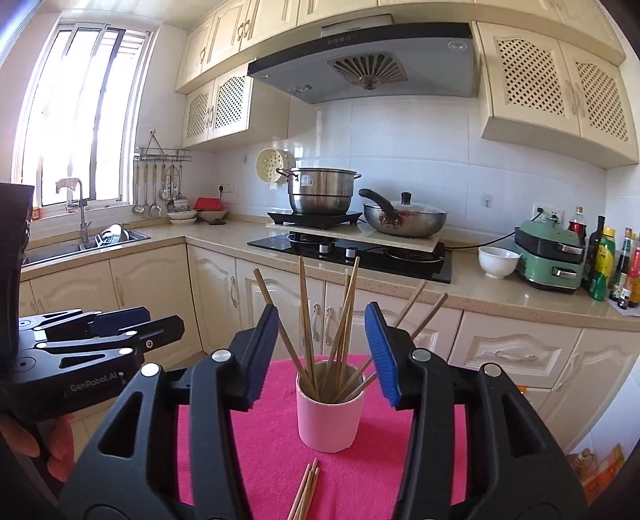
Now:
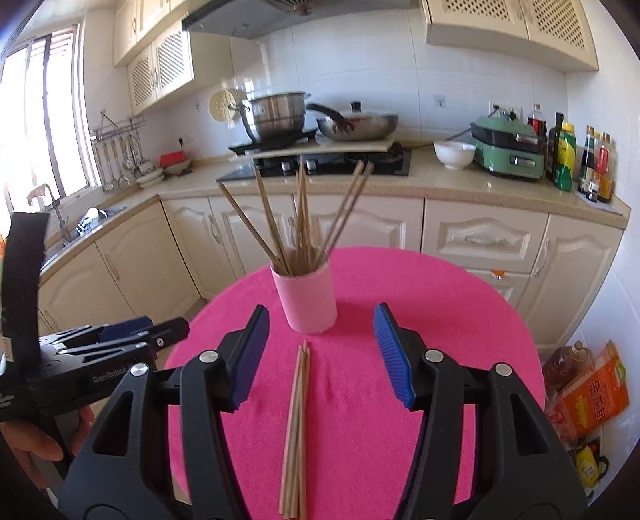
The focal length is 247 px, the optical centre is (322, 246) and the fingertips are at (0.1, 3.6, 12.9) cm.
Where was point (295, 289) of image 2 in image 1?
[317, 409]
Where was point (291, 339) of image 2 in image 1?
[299, 454]
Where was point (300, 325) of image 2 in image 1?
[312, 441]
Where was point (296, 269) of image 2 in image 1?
[323, 388]
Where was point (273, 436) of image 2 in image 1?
out of view
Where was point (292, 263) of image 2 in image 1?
[320, 380]
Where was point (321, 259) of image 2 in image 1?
[354, 384]
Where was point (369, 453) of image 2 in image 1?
out of view
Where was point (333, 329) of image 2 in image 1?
[348, 450]
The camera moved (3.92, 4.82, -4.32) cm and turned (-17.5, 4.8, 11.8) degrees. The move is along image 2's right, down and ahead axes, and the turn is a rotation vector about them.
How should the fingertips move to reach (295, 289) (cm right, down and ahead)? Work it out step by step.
Same point in image 1: (317, 409)
Lens distortion: too large to triangulate
Estimated depth ≈ 29.7 cm
Right of the camera = (x − centre x) × depth ÷ focal length = (295 − 322) × 29.7 ÷ 247 = -3.2 cm
Down from the camera = (y − centre y) × depth ÷ focal length = (289 − 246) × 29.7 ÷ 247 = 5.2 cm
From the fingertips = (right, down, depth) − fingertips = (-3.2, 5.2, 29.7) − (0.1, 3.6, 12.9) = (-3.3, 1.6, 16.8) cm
Between the fingers? no
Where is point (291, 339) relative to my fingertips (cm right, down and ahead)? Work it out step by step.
Same point in image 1: (299, 454)
Lens distortion: too large to triangulate
Estimated depth ≈ 33.3 cm
Right of the camera ≈ -4.4 cm
Down from the camera ≈ 13.4 cm
From the fingertips = (right, down, depth) − fingertips = (-4.4, 13.4, 33.3) − (0.1, 3.6, 12.9) = (-4.5, 9.8, 20.4) cm
Between the fingers? no
